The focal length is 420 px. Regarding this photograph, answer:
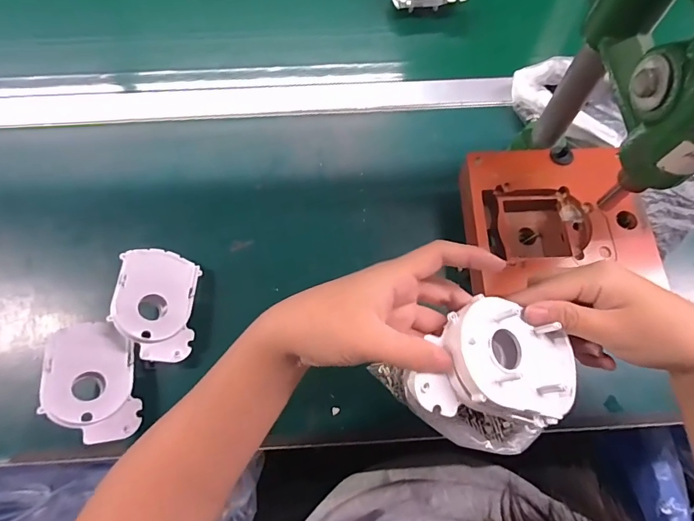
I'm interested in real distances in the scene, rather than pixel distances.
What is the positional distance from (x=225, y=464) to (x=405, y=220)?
0.266m

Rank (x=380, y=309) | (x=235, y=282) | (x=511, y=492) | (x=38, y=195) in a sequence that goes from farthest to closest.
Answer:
1. (x=38, y=195)
2. (x=235, y=282)
3. (x=511, y=492)
4. (x=380, y=309)

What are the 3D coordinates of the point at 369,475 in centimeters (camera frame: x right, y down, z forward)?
(2.6, 22.8, 46.1)

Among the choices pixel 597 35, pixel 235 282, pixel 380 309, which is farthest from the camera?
pixel 235 282

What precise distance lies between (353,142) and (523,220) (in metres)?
0.204

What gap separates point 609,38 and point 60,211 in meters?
0.529

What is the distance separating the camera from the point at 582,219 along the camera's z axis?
1.164 feet

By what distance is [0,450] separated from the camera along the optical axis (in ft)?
1.302

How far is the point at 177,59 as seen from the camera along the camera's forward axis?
42.17 inches

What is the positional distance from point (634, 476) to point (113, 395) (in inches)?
22.61

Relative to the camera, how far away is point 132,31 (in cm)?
102.3

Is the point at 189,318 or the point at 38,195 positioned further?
the point at 38,195

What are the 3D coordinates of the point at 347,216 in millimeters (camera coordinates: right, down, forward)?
(1, -48, 440)

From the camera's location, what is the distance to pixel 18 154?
1.563 ft

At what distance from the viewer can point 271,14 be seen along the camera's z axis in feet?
3.445

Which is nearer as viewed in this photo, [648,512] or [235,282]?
[235,282]

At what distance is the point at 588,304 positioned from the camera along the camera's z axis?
0.260 meters

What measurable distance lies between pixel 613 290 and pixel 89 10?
1215 mm

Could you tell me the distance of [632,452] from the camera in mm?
497

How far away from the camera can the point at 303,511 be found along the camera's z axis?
1.557ft

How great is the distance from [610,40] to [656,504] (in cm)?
51.1

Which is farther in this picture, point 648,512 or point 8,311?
point 648,512

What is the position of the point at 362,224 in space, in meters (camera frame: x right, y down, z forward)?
(0.017, -0.040, 0.437)
